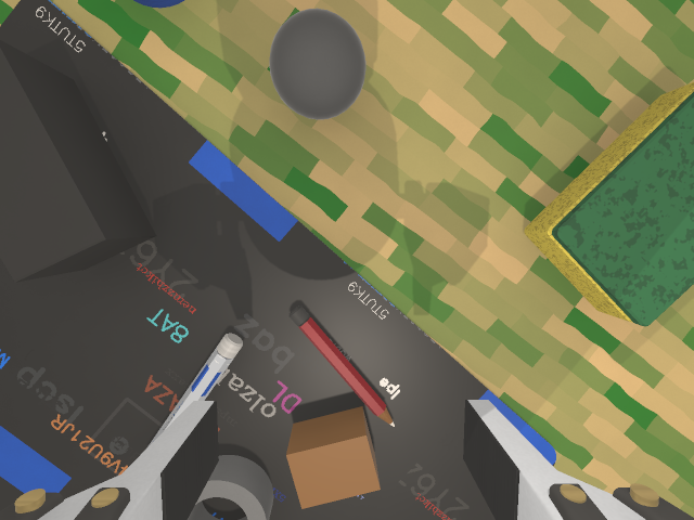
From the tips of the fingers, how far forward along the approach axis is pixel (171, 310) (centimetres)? Approximately 6.9 cm
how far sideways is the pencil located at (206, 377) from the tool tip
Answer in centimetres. Left 7.0 cm
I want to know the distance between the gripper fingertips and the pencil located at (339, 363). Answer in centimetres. Approximately 6.3 cm
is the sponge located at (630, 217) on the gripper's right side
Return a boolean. True
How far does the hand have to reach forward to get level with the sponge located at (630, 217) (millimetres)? Approximately 42 mm
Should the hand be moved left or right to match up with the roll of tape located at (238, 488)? Left
